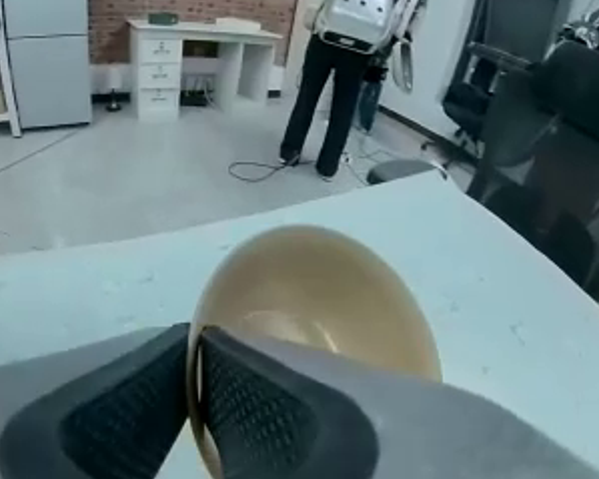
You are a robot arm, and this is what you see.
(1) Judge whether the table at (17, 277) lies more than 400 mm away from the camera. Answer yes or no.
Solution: No.
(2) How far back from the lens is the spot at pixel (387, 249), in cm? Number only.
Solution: 32.1
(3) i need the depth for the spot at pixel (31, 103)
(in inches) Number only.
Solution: 51.3
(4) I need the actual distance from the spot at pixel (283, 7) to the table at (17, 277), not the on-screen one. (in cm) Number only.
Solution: 329.7
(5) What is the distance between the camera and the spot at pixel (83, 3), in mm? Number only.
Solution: 1128
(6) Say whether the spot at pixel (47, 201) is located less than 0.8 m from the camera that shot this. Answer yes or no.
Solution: No.
